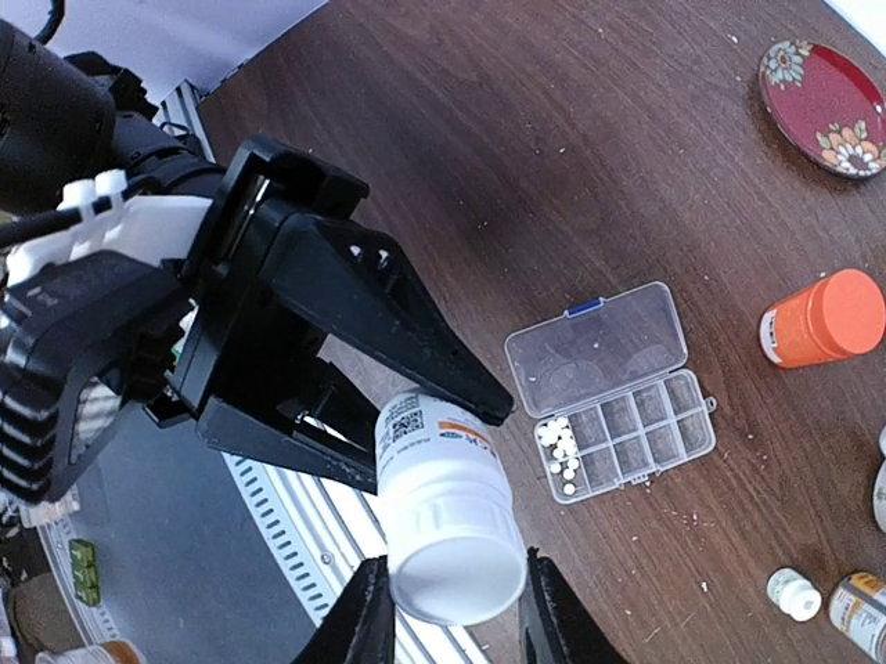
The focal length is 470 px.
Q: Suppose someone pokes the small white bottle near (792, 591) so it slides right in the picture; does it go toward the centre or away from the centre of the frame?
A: away from the centre
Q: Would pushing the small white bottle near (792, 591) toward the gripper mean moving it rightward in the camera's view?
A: no
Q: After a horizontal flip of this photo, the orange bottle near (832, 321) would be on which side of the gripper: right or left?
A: left
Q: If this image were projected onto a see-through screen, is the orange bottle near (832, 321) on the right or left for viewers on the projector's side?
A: right
